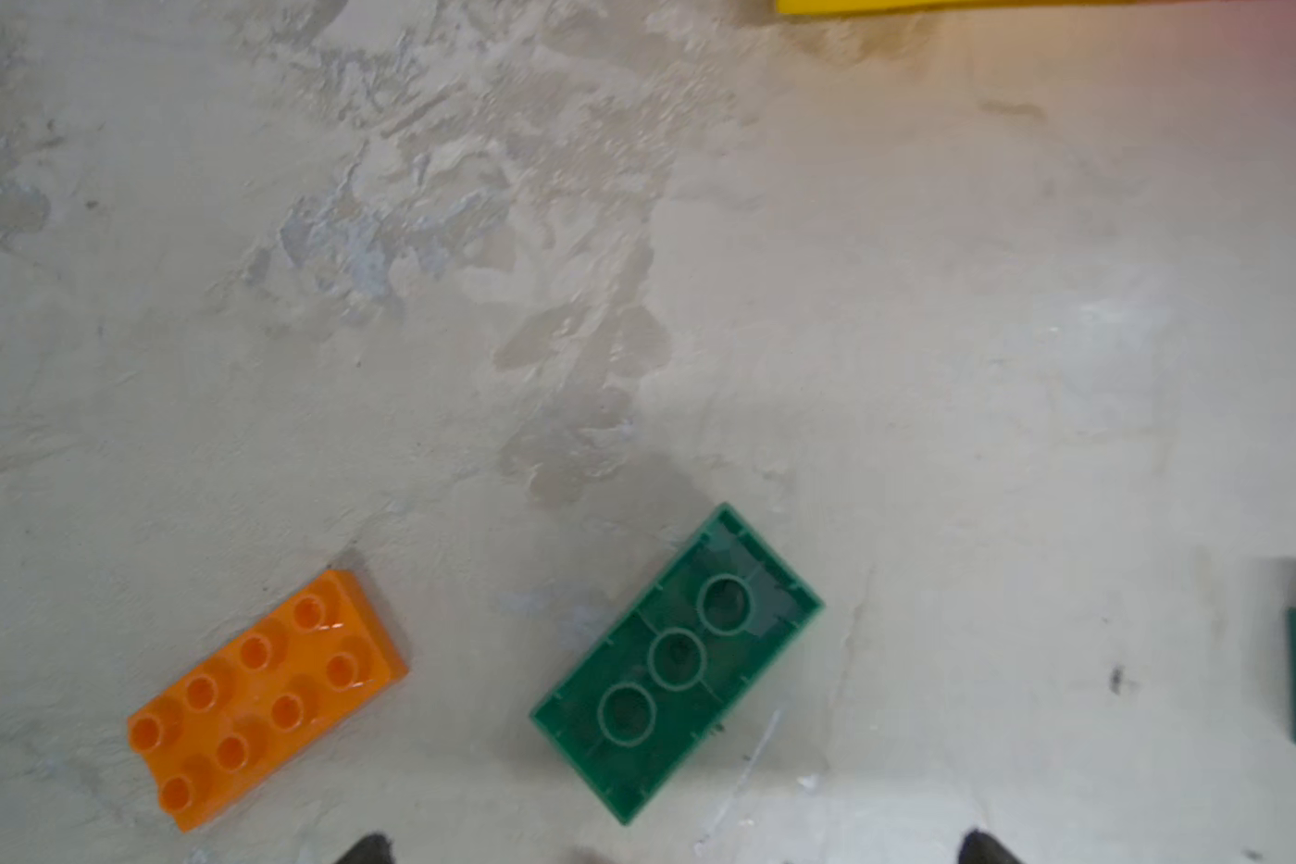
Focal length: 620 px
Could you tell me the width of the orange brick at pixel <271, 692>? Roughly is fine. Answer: It's about 32 millimeters across.
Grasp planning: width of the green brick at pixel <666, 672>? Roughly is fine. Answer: Looks like 32 millimeters.
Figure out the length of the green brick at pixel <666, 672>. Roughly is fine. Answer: It comes to about 64 millimeters.
